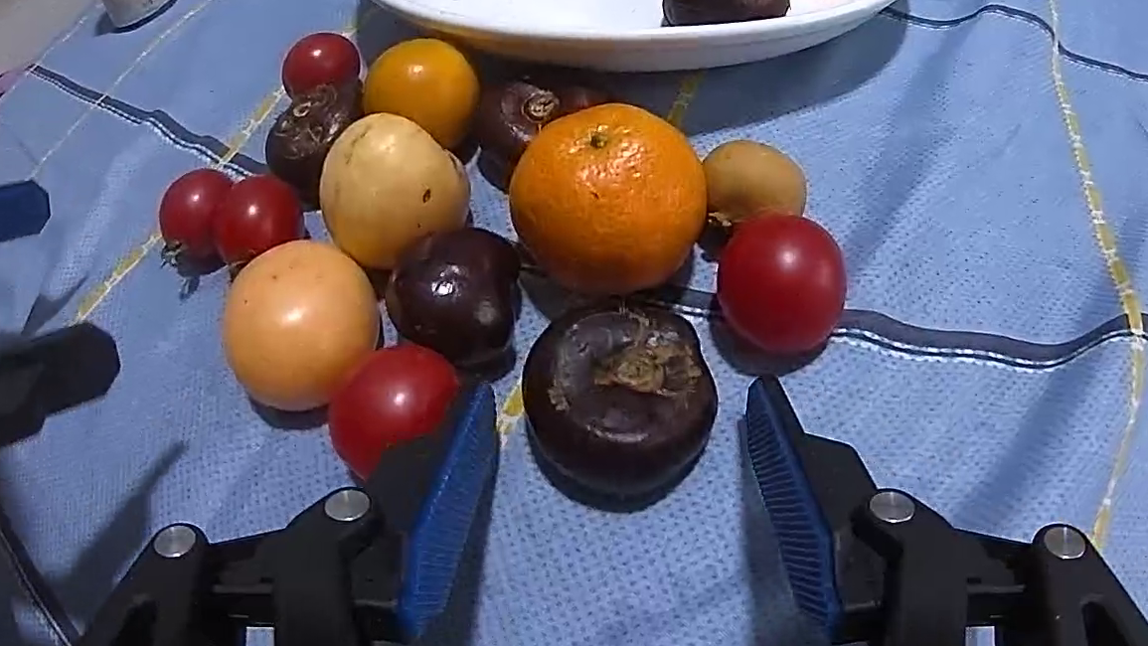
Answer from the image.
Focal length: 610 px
How about the dark brown fruit, does it exceed 0.055 metres across? no
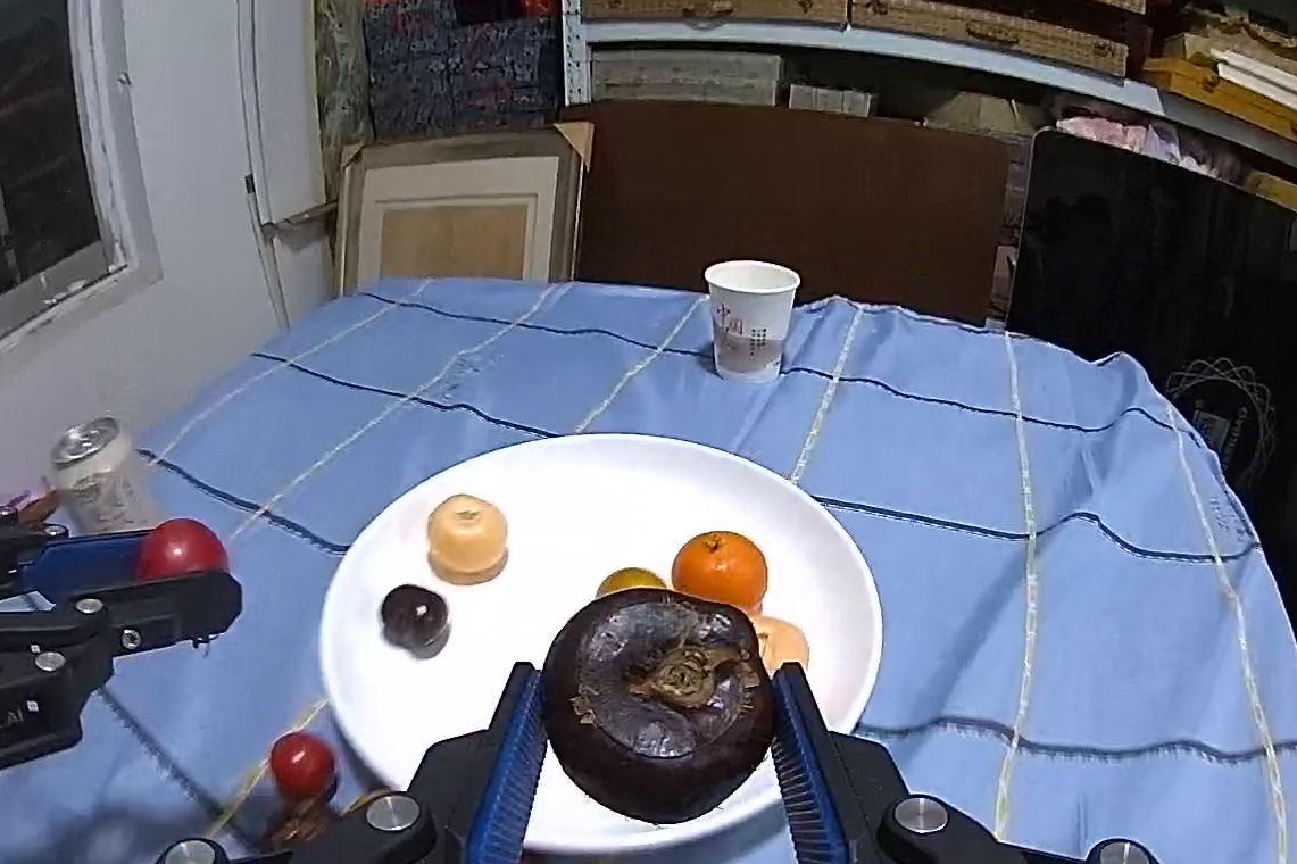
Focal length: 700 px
How about the dark purple fruit, does it exceed 0.057 metres across? no
